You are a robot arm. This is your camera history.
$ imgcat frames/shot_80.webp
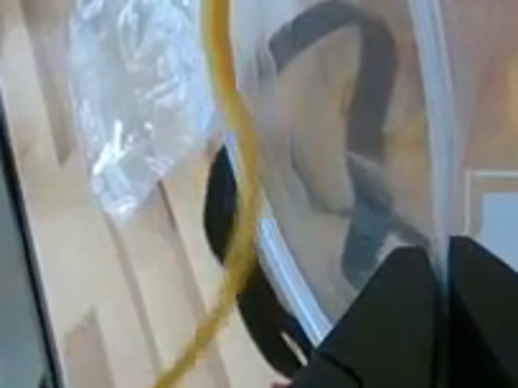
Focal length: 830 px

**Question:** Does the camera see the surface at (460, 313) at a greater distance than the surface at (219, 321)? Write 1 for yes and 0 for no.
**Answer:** 0

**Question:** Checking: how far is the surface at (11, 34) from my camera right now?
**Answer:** Approximately 58.3 centimetres.

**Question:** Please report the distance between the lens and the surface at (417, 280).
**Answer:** Approximately 8.9 centimetres.

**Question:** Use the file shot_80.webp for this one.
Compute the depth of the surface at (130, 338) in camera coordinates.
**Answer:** Approximately 43.6 centimetres.

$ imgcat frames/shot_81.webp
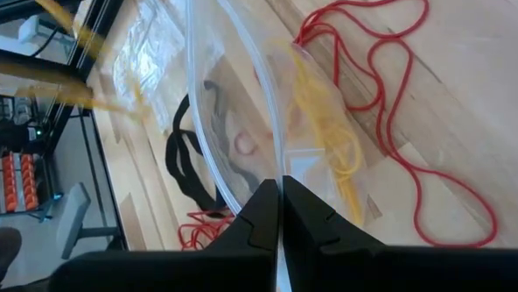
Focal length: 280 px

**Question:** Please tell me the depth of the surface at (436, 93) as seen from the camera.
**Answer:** Approximately 18.4 centimetres.

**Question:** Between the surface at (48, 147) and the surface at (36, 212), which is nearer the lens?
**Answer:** The surface at (48, 147).

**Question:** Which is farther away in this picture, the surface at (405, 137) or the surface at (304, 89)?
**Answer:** The surface at (304, 89).

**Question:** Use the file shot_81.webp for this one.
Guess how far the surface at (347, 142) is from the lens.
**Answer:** Approximately 21.9 centimetres.

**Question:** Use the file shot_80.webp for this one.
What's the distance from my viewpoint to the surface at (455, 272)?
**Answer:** Approximately 9.0 centimetres.

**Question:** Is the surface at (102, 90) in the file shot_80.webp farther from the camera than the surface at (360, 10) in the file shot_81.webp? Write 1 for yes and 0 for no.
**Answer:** 1

